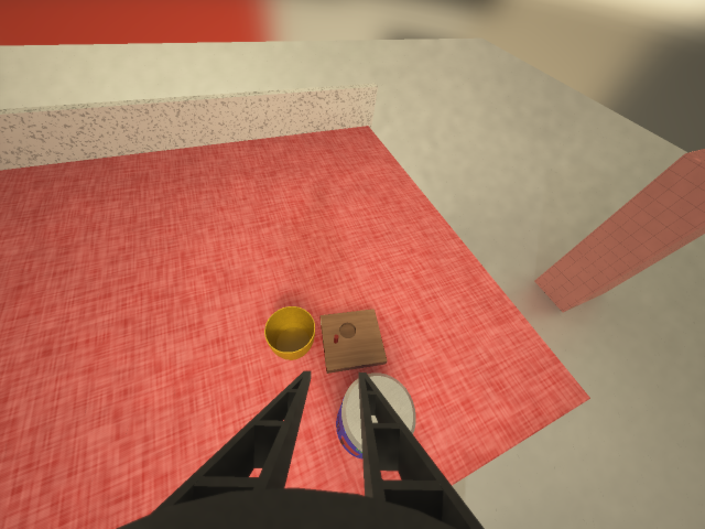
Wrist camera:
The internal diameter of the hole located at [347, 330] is 2.5 centimeters.
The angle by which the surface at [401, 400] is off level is 1 degree.
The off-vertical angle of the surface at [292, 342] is 90 degrees.
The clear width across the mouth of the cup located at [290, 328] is 6.3 centimeters.
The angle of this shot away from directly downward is 36 degrees.
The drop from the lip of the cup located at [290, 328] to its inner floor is 5.2 centimeters.
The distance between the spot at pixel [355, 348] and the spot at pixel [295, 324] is 9.7 centimeters.
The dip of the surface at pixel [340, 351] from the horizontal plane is 0 degrees.
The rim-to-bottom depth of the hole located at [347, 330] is 0.8 centimeters.
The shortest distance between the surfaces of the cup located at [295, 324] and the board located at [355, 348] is 1.5 centimeters.
